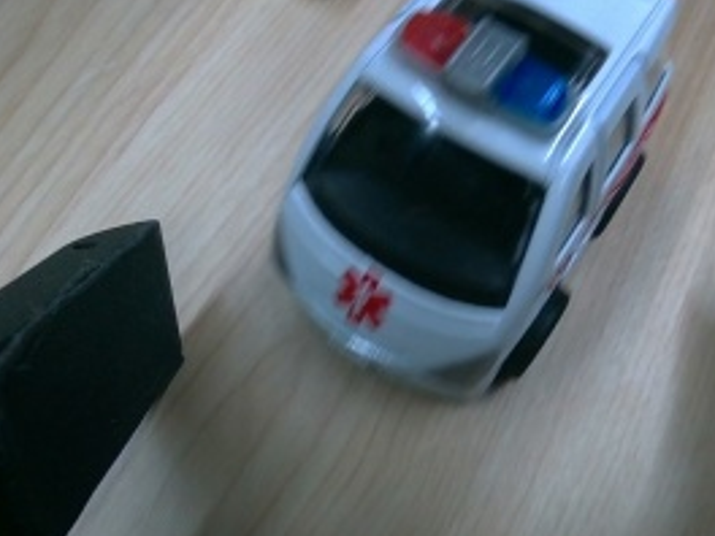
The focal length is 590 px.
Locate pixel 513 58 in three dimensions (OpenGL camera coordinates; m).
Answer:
(0.021, 0.028, -0.076)

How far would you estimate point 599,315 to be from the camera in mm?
96

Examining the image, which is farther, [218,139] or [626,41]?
[218,139]

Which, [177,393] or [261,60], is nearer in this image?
[177,393]

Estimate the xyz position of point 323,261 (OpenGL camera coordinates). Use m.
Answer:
(-0.004, 0.001, -0.083)

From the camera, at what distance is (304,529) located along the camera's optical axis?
8.8cm

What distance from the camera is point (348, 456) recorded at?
0.091 m

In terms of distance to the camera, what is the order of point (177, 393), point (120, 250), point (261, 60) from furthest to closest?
point (261, 60)
point (177, 393)
point (120, 250)

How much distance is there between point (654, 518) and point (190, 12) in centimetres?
12.8

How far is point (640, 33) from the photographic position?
78mm

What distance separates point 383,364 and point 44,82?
0.090 m

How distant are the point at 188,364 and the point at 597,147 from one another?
7.1cm

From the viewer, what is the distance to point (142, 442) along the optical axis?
95 mm

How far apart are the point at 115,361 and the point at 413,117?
0.048m

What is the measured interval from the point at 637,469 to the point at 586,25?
0.067 meters

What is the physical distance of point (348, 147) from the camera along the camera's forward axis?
81 millimetres

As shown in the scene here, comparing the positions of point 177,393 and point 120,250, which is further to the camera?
point 177,393

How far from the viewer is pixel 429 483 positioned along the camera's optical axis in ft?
0.291

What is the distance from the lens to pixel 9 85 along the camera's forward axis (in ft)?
0.402

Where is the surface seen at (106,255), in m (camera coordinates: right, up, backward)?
(-0.029, 0.001, -0.073)

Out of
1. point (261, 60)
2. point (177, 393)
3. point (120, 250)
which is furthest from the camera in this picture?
point (261, 60)

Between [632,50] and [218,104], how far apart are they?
0.076m

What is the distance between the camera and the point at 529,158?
7.4cm
